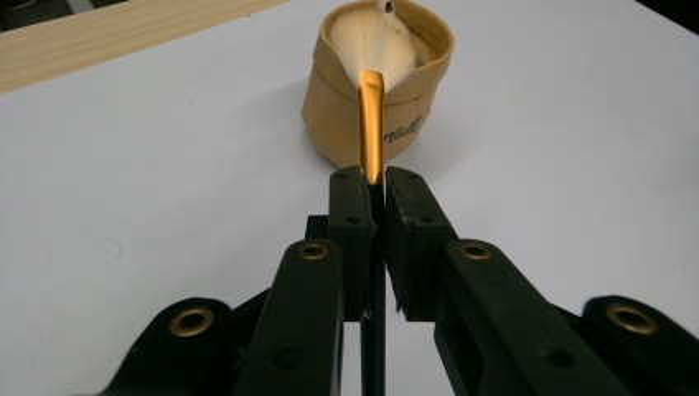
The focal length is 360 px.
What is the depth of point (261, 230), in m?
0.208
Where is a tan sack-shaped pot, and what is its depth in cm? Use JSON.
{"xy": [330, 108], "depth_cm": 20.2}
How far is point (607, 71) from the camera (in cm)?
33.3
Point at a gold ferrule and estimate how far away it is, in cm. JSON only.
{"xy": [370, 78], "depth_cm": 10.1}
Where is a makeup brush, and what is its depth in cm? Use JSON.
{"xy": [375, 51], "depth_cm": 10.5}
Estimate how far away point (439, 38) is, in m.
0.208
